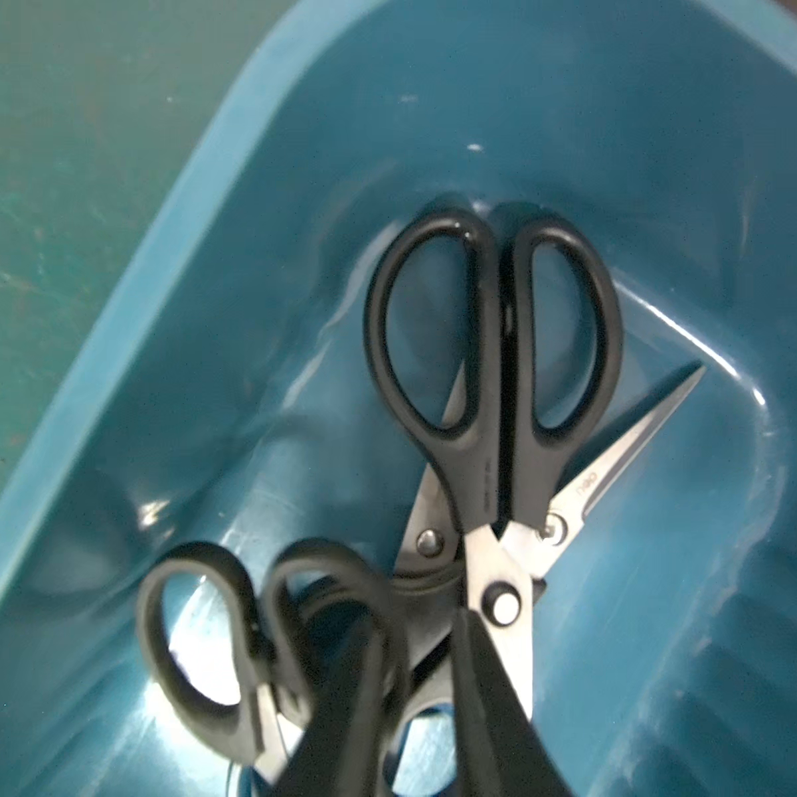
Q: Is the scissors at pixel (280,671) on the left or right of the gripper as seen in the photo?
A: Left
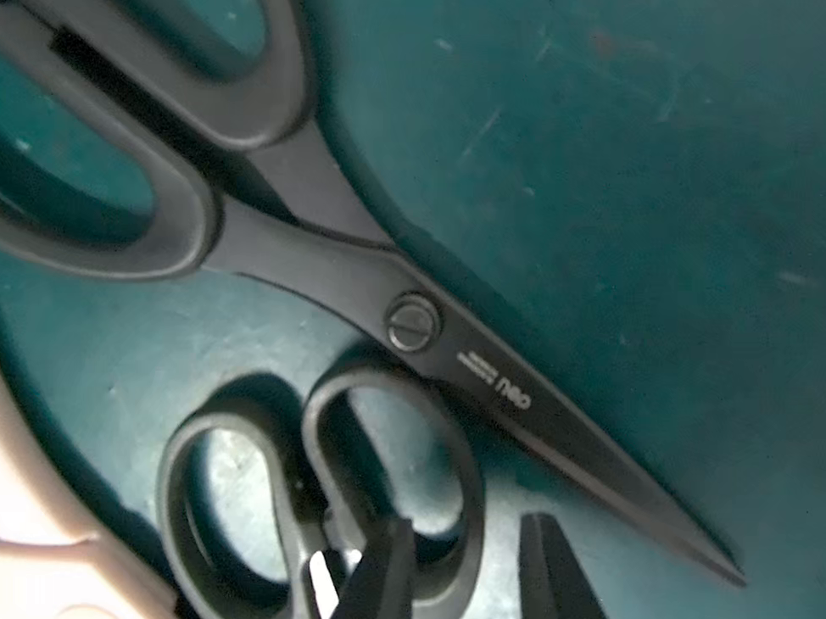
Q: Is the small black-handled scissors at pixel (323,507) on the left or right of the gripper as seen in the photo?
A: Left
